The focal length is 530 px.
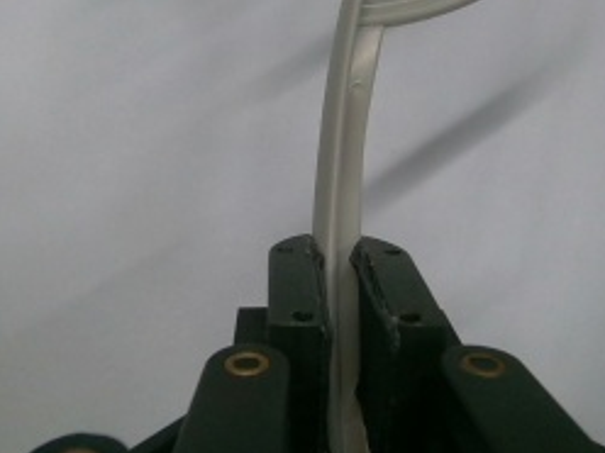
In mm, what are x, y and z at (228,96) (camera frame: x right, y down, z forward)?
(-24, -42, 174)

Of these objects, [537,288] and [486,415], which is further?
[537,288]

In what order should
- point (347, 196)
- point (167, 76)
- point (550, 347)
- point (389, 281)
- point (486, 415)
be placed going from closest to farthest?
point (486, 415) < point (389, 281) < point (347, 196) < point (550, 347) < point (167, 76)

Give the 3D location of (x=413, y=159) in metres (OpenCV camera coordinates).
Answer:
(0.034, -0.021, 0.168)

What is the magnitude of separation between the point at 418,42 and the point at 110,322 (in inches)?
5.36

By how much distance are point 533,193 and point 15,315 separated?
15.6 centimetres

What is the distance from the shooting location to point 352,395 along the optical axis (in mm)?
92

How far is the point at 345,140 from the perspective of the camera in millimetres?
110

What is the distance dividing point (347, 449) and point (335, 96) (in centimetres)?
6.8

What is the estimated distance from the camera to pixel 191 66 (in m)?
0.178

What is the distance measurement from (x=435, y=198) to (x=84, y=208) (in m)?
0.106

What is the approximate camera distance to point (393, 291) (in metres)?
0.085

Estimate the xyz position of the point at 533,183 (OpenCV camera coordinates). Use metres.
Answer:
(0.071, -0.013, 0.167)

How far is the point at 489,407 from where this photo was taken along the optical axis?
0.063m

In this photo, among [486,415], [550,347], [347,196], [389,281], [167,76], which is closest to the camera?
[486,415]

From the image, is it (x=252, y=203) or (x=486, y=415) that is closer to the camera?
(x=486, y=415)

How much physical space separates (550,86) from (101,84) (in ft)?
0.490

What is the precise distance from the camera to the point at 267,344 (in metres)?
0.079

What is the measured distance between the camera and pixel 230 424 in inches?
2.37

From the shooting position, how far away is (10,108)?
0.552 feet

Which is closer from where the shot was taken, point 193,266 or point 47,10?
point 193,266

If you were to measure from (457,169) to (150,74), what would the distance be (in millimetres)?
104

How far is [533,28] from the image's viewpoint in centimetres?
19.3
